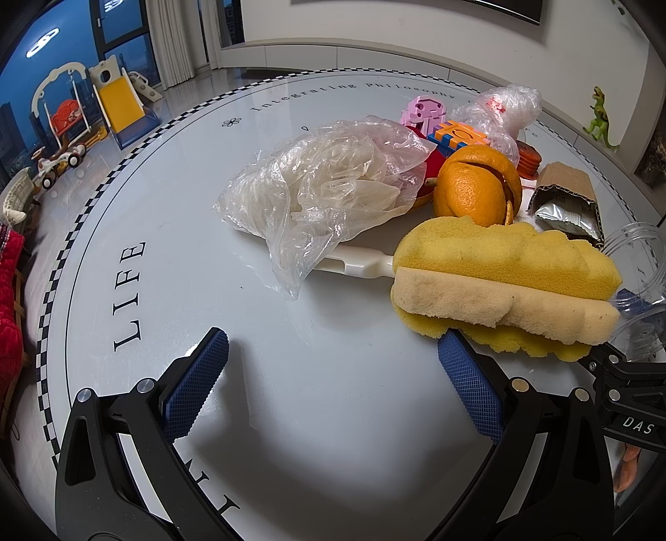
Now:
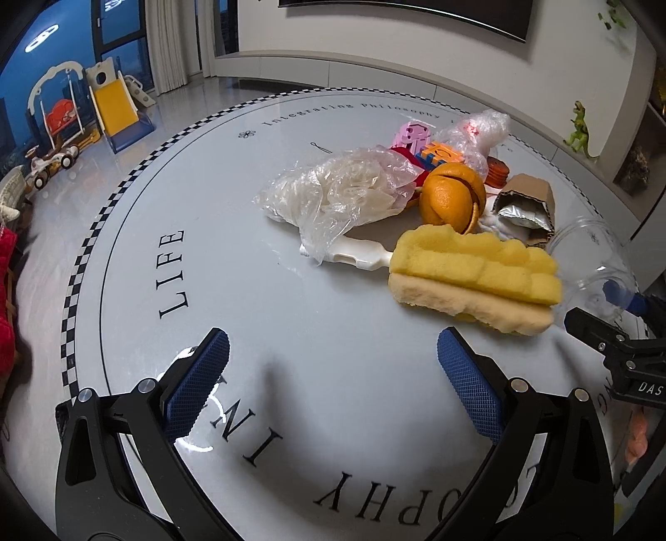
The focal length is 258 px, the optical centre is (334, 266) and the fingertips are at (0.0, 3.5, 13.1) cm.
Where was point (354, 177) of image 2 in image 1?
[335, 165]
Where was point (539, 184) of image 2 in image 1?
[579, 177]
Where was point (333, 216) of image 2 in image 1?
[306, 229]
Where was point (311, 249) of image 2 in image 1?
[281, 276]
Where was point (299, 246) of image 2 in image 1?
[270, 266]
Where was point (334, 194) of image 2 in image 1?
[306, 195]
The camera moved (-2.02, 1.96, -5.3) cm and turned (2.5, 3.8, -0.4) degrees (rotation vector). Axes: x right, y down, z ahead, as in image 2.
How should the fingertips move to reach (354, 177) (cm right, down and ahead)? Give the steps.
In image 1: (335, 165)
Lens distortion: small
Without the rotation = (335, 165) rotated by (-2.5, -3.8, 0.4) degrees = (319, 178)
Disparity in x = 319 - 354 = -35 px
Pixels from centre = 319 - 334 = -15 px
Depth = (focal length * move right - pixels from centre * move ahead) / disparity = (258 * (-2.02) - (-15) * (-5.3)) / (-35) = (-521.16 - 79.5) / (-35) = -600.66 / (-35) = 17.2 cm
Right of the camera ~ 1.4 cm
Down from the camera ~ -6.2 cm
Offset = (right, down, depth) - fingertips = (1.4, -6.2, 17.2) - (0.0, 3.5, 13.1) = (1.4, -9.7, 4.1) cm
Would the fingertips close on that exact spot? no
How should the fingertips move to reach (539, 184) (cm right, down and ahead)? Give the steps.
In image 1: (579, 177)
Lens distortion: too large to triangulate
Depth ~ 20.5 cm
Right of the camera ~ 22.4 cm
Down from the camera ~ -9.1 cm
Offset = (right, down, depth) - fingertips = (22.4, -9.1, 20.5) - (0.0, 3.5, 13.1) = (22.4, -12.6, 7.4) cm
Would the fingertips close on that exact spot? no
